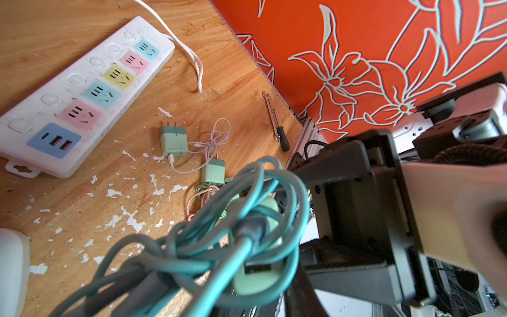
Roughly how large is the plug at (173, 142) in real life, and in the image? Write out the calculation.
Real size ~ 4.9 cm
Edge pixels: (173, 126), (174, 155)
Size in the image = sqrt((174 - 173)**2 + (155 - 126)**2) = 29 px
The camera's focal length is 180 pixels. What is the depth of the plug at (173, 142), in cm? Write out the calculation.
Distance = focal length * real size / size in the image = 180 * 4.9 / 29 = 30.4 cm
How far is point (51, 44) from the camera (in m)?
0.271
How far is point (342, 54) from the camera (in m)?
0.565
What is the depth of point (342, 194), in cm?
13.6
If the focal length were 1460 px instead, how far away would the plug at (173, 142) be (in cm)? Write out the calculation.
Distance = focal length * real size / size in the image = 1460 * 4.9 / 29 = 246.7 cm
